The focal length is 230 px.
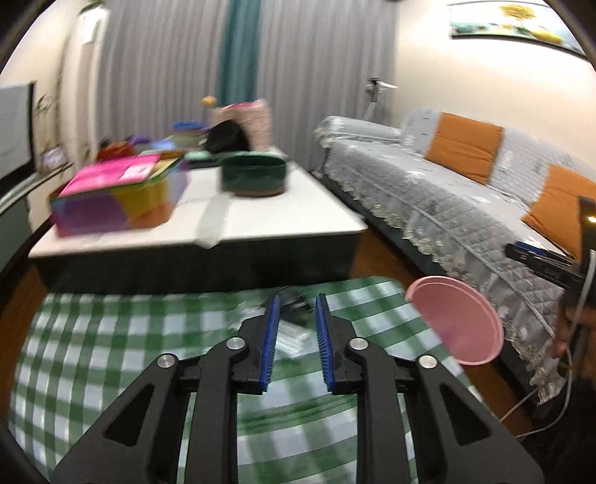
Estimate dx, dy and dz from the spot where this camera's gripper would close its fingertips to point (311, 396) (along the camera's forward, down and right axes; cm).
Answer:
(8.2, 13.5, 1.5)

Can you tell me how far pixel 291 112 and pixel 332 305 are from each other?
2.028 meters

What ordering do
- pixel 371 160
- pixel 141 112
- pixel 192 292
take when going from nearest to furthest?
pixel 192 292
pixel 371 160
pixel 141 112

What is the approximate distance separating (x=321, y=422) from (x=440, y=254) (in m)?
0.765

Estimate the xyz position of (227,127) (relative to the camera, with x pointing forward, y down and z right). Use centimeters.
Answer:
(61.9, -35.6, -21.8)

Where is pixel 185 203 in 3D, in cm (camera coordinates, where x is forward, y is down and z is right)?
(36.9, -6.9, -20.1)

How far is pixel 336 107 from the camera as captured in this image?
6.444 ft

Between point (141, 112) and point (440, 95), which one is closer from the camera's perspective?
point (440, 95)

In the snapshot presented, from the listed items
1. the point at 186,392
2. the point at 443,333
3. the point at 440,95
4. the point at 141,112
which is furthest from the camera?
the point at 141,112

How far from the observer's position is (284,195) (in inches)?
17.12

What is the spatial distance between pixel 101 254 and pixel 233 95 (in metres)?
1.855

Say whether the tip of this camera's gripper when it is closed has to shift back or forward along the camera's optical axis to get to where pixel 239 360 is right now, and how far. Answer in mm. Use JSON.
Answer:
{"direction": "back", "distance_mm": 59}

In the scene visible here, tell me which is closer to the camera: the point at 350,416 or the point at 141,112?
the point at 350,416

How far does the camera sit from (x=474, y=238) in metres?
0.591

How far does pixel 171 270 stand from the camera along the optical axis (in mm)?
285

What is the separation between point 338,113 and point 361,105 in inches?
11.05

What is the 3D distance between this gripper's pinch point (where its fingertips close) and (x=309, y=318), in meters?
0.196

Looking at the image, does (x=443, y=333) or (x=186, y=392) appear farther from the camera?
(x=443, y=333)

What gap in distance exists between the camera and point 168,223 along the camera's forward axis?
30.1 centimetres

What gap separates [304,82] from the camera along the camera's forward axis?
175.1 cm

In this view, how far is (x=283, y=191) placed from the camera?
45.1cm

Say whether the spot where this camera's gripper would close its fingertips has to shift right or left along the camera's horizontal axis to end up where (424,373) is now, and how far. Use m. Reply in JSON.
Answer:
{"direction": "right", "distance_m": 0.042}

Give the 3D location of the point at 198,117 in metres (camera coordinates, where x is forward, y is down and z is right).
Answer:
(1.658, -1.098, -0.872)

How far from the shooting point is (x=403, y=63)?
161.6cm

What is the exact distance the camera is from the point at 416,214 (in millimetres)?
858

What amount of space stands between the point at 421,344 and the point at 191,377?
1.037 ft

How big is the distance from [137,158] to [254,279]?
1.058 feet
